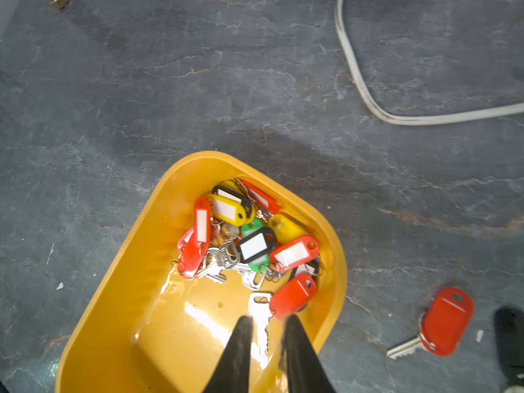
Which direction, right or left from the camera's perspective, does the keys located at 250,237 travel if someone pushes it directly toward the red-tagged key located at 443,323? Right.
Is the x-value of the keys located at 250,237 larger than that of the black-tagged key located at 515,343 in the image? No.
